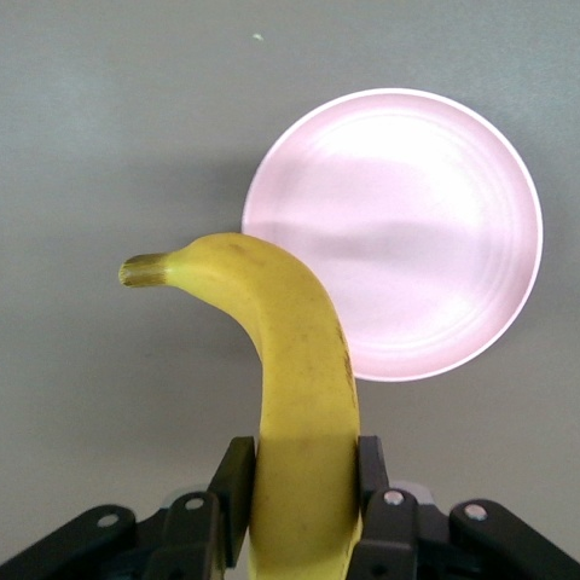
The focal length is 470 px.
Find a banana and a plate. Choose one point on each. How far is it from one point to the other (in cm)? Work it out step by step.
Banana: at (305, 531), depth ≈ 12.2 cm
Plate: at (394, 190), depth ≈ 31.4 cm
Offset across the image ≈ 13.9 cm
Depth offset = 31.4 − 12.2 = 19.2 cm
Total distance = √(offset across the image² + depth offset²) = √(13.9² + 19.2²) = 23.7 cm
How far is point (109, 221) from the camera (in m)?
0.361
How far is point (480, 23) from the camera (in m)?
0.284
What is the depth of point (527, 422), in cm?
36.2
